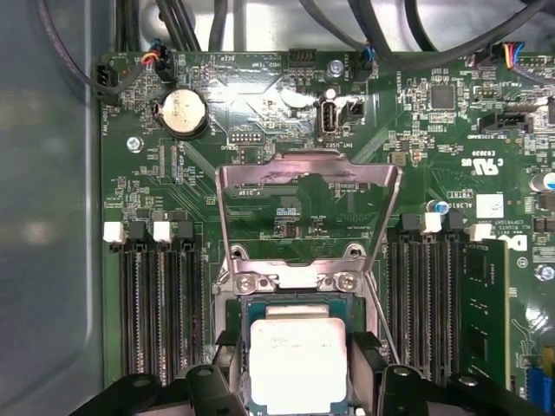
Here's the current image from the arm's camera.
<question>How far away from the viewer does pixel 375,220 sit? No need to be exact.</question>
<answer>Approximately 7in.</answer>
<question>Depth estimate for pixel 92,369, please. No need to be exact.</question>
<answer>Approximately 6in.</answer>
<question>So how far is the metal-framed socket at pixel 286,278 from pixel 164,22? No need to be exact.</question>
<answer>Approximately 6in.</answer>
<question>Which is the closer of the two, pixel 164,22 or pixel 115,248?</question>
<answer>Pixel 115,248.</answer>
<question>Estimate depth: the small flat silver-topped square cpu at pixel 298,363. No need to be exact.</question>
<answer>Approximately 6in.</answer>
